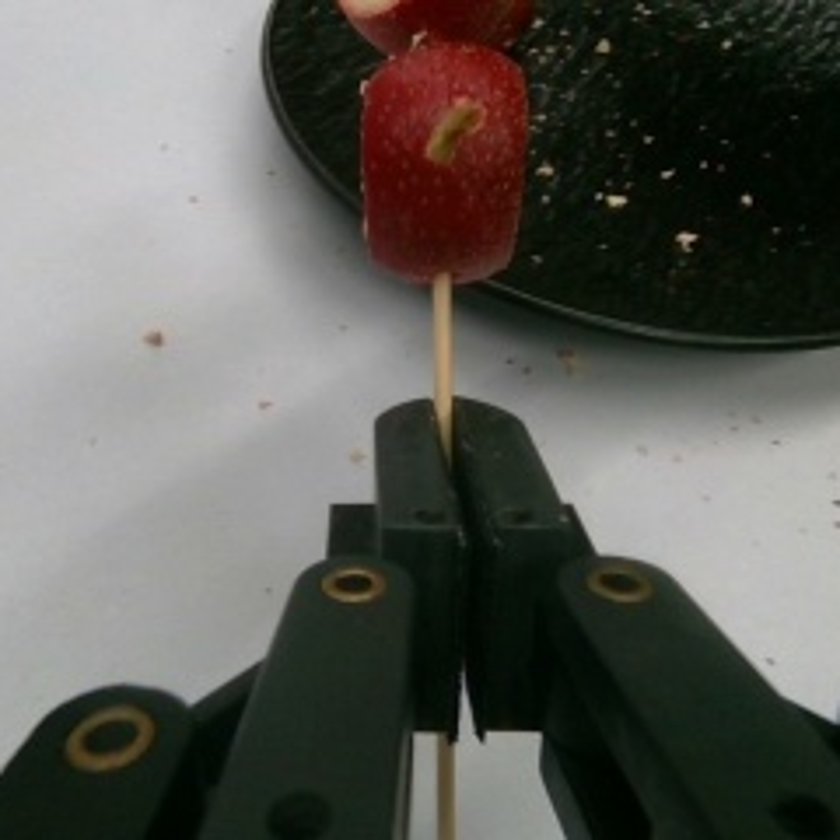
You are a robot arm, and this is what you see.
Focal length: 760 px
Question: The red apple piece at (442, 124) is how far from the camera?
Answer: That's 10.9 cm.

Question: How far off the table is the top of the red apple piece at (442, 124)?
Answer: It reaches 7.7 cm.

